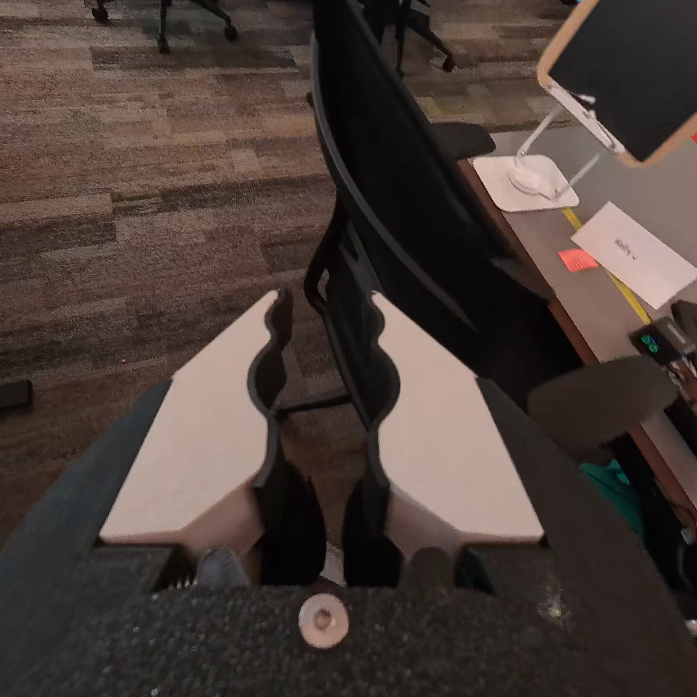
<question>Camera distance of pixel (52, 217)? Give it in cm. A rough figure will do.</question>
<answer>144 centimetres.</answer>
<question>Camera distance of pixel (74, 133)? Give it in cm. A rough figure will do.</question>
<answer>164 centimetres.</answer>
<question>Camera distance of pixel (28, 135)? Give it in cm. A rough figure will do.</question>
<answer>158 centimetres.</answer>
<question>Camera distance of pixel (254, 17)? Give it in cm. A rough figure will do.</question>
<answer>229 centimetres.</answer>
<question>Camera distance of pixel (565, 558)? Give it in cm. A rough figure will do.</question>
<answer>6 centimetres.</answer>
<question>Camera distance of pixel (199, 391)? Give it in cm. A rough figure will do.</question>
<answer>9 centimetres.</answer>
